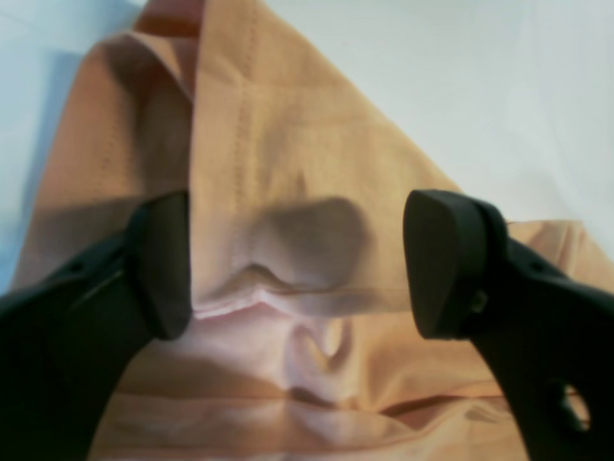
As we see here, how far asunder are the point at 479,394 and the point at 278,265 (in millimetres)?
99

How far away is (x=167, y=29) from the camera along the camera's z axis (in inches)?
4.74

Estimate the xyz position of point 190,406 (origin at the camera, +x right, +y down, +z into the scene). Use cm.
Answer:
(-3.7, 5.7, 11.2)

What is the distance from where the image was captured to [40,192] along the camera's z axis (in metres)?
0.105

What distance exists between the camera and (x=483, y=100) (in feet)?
0.634

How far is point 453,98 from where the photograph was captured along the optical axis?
0.184 metres

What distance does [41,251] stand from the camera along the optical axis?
10.4 cm

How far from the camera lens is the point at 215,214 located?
10.3 centimetres

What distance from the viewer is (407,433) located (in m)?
0.123

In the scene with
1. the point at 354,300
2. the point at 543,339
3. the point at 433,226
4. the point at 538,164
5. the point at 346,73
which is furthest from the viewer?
the point at 538,164

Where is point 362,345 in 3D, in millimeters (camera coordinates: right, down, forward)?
(20, 41, 122)

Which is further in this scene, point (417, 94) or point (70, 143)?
point (417, 94)

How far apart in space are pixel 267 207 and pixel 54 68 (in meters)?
0.081

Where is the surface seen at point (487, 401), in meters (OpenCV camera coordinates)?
(0.073, 0.069, 0.138)

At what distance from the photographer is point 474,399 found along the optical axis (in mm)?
136

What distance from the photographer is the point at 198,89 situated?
10.3 centimetres

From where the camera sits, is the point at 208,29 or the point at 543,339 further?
the point at 208,29

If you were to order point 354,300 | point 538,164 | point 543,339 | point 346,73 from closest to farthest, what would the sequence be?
1. point 543,339
2. point 354,300
3. point 346,73
4. point 538,164

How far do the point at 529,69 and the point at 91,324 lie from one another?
26.3 centimetres

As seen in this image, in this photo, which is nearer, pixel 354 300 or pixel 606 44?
pixel 354 300

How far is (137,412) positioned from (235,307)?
0.041 m

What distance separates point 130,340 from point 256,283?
0.129 ft
